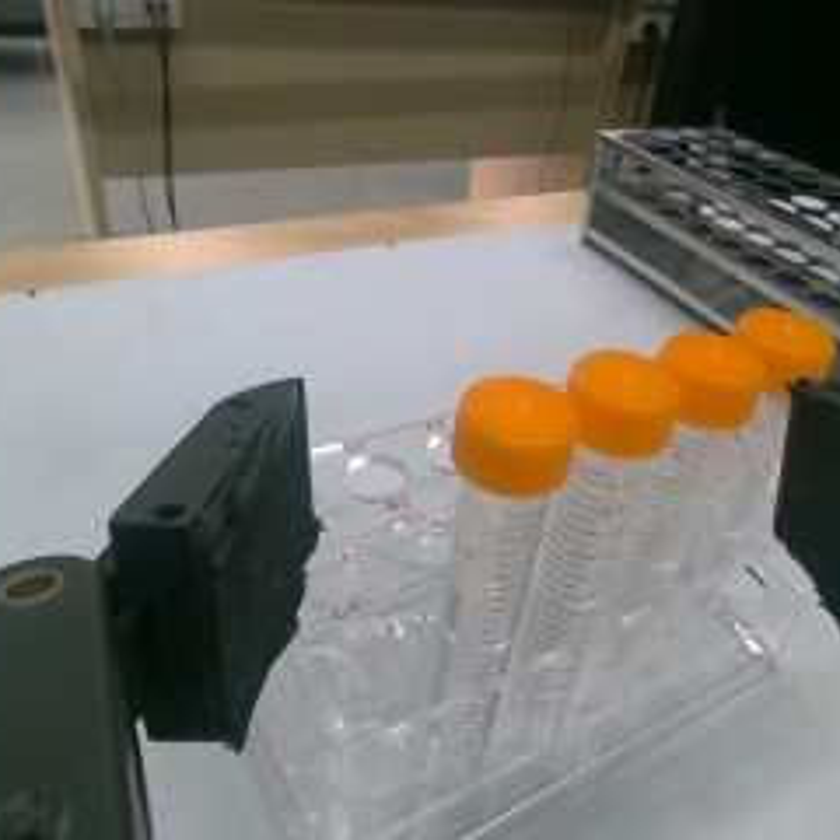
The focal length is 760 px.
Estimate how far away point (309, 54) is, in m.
1.491
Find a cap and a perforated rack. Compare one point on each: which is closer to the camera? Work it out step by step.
Cap: pixel (516, 414), depth ≈ 12.5 cm
Perforated rack: pixel (712, 215), depth ≈ 42.7 cm
Depths: 12.5 < 42.7
Closer to the camera: cap
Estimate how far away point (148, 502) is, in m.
0.071
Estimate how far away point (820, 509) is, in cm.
9.7
